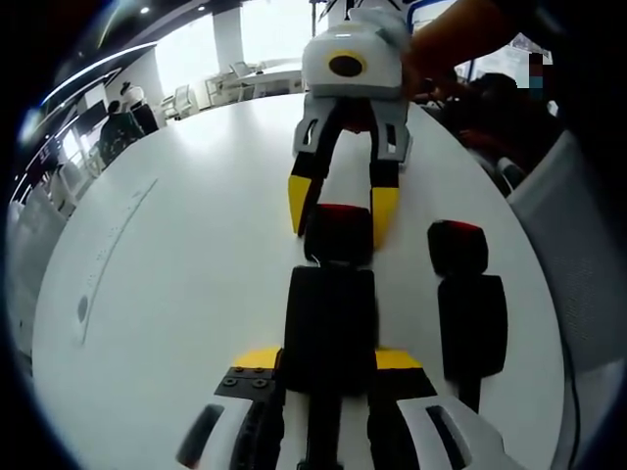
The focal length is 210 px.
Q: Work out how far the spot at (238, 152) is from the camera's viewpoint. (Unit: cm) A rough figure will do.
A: The spot at (238, 152) sits 28 centimetres from the camera.
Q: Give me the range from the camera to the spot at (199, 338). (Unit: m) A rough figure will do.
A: The distance between the lens and the spot at (199, 338) is 0.12 metres.
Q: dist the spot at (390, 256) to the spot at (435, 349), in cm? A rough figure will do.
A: The spot at (390, 256) and the spot at (435, 349) sit about 8 centimetres from each other.
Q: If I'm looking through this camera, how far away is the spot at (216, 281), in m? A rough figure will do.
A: In camera coordinates, the spot at (216, 281) has a depth of 0.15 metres.
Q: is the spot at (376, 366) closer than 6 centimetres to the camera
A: No.
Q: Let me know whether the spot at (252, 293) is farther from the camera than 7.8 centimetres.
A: Yes.
